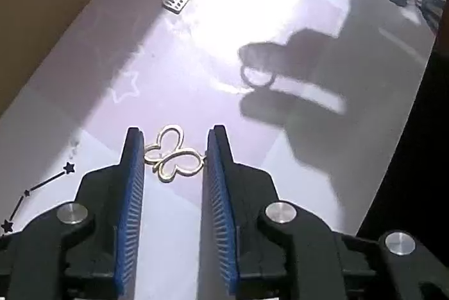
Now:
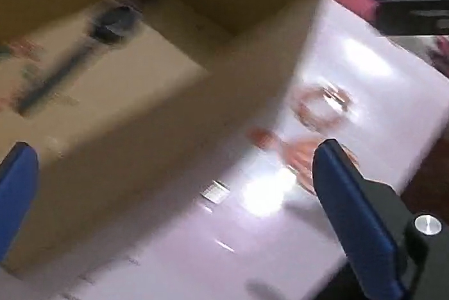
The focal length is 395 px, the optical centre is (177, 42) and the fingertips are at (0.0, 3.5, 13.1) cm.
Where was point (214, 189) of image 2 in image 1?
out of view
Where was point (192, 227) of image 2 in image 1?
[162, 66]
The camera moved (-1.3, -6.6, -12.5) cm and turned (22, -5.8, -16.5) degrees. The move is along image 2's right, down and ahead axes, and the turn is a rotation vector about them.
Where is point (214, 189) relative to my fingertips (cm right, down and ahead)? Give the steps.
In image 1: out of view, so can't triangulate
Estimated depth ≈ 27.8 cm
Right of the camera ≈ 2.8 cm
Down from the camera ≈ 10.9 cm
From the fingertips = (right, down, depth) - fingertips = (2.8, 10.9, 27.8) - (0.0, 3.5, 13.1) = (2.8, 7.4, 14.7) cm
If I closed now, would that point be between the fingertips? no
